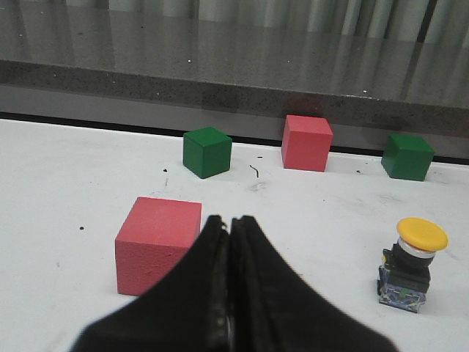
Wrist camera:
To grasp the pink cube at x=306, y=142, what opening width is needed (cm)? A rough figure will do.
7 centimeters
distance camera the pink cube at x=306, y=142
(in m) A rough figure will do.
0.50 meters
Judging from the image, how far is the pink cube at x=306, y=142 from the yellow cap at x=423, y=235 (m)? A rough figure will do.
0.23 meters
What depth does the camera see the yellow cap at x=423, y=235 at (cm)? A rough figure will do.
29 centimeters
